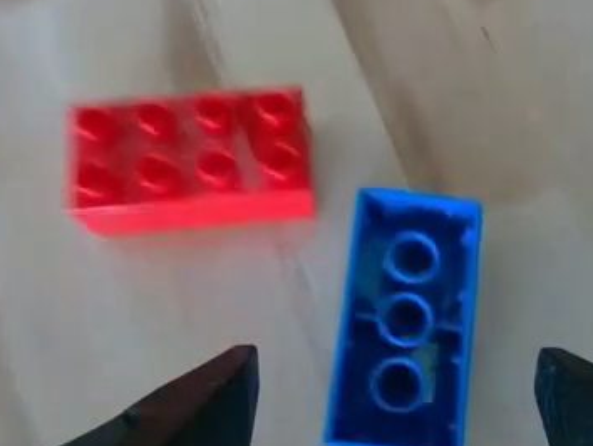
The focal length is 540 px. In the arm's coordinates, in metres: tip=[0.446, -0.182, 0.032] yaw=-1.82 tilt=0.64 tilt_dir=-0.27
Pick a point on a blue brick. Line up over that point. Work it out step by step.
Blue brick: at (404, 322)
Where the gripper would land: (398, 387)
Gap right in the image ≈ 0.001 m
Gap up in the image ≈ 0.016 m
Image right, in the arm's axes = (cos(yaw), sin(yaw)) = (cos(-1.82), sin(-1.82)) = (-0.247, -0.969)
Image up, in the arm's axes = (-sin(yaw), cos(yaw)) = (0.969, -0.247)
Move = gap right × image right + gap up × image up = 0.001 × (-0.247, -0.969) + 0.016 × (0.969, -0.247) = (0.015, -0.005) m
Goal = tip + move = (0.446, -0.182) + (0.015, -0.005) = (0.461, -0.187) m
Distance to move = √(0.015² + (-0.005)²) = 0.016 m
Lined up to begin with (within 0.02 m)? 0.016 < 0.02, so yes
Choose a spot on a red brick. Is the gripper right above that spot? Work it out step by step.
Red brick: at (191, 158)
Where the gripper would land: (398, 387)
Gap right in the image ≈ -0.055 m
Gap up in the image ≈ 0.058 m
Image right, in the arm's axes = (cos(yaw), sin(yaw)) = (cos(-1.82), sin(-1.82)) = (-0.247, -0.969)
Image up, in the arm's axes = (-sin(yaw), cos(yaw)) = (0.969, -0.247)
Move = gap right × image right + gap up × image up = -0.055 × (-0.247, -0.969) + 0.058 × (0.969, -0.247) = (0.070, 0.039) m
Goal = tip + move = (0.446, -0.182) + (0.070, 0.039) = (0.516, -0.143) m
Distance to move = √(0.070² + 0.039²) = 0.080 m
Lined up (within 0.02 m)? 0.080 ≥ 0.02, so no
